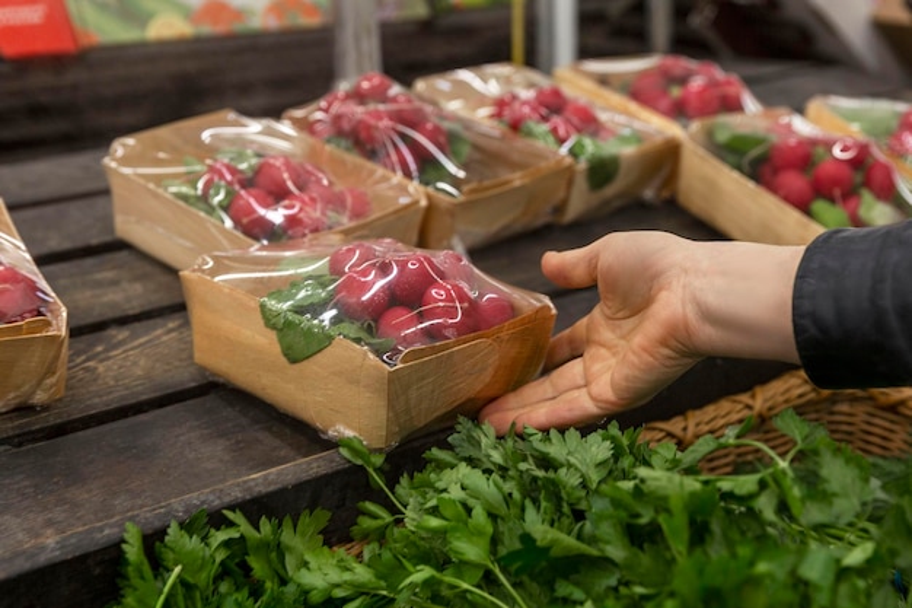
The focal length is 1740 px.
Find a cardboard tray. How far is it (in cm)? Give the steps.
Pixel: (356, 371)
Opposite edges: (195, 344), (533, 376)
Span in the image = √((533 - 195)² + (376 - 344)²) = 340 px
Actual span ≈ 17.2 cm
Depth = focal length × actual span / span in the image = 1740 × 17.2 / 340 = 88.0 cm
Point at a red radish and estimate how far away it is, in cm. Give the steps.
Pixel: (364, 290)
Opposite edges: (346, 315), (388, 261)
Span in the image = √((388 - 346)² + (315 - 261)²) = 68 px
Actual span ≈ 3.5 cm
Depth = focal length × actual span / span in the image = 1740 × 3.5 / 68 = 89.6 cm
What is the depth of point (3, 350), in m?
0.853
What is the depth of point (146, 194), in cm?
103.4
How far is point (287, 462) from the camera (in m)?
0.862
